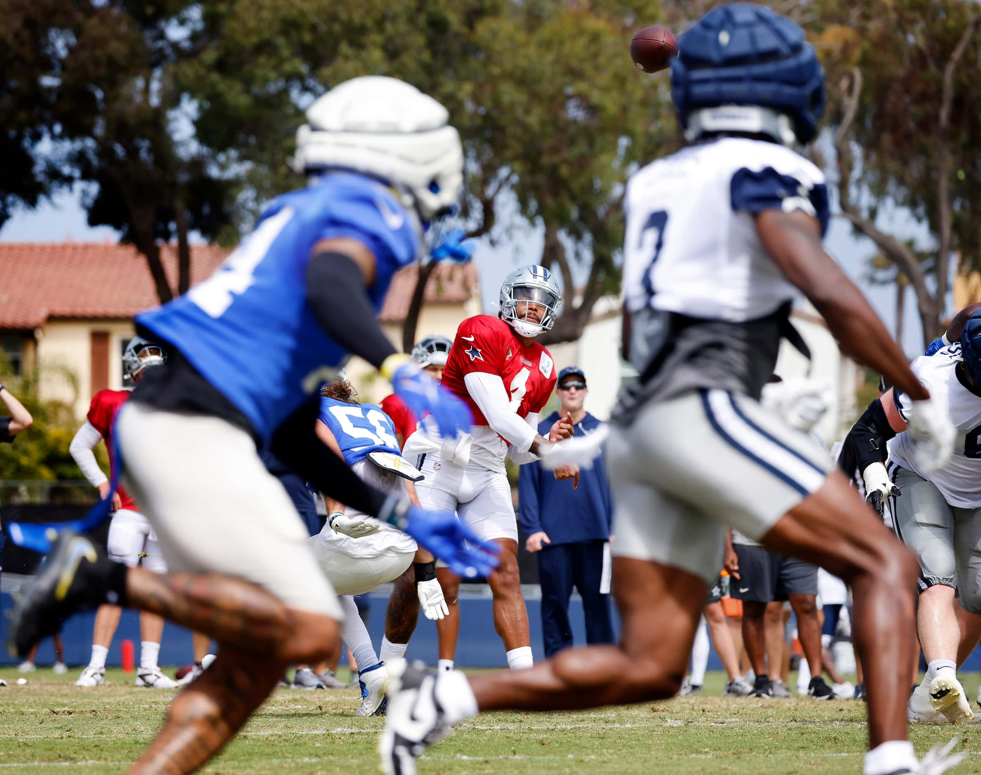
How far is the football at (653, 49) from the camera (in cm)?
1113.3
